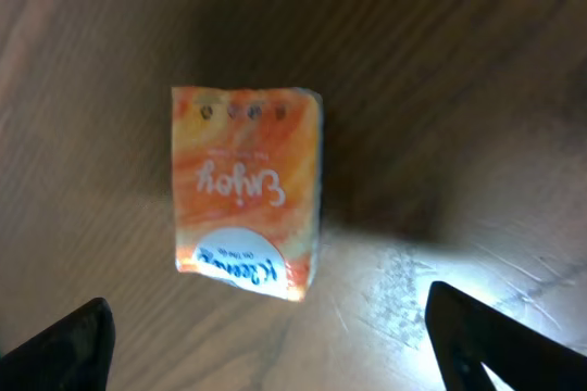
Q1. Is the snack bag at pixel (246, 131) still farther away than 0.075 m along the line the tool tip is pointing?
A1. no

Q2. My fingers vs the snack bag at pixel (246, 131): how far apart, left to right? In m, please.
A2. For the snack bag at pixel (246, 131): 0.004 m to the left.

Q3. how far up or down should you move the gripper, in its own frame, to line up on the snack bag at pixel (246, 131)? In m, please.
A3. For the arm to point straight at the snack bag at pixel (246, 131), its up/down shift in the gripper frame is 0.040 m up.

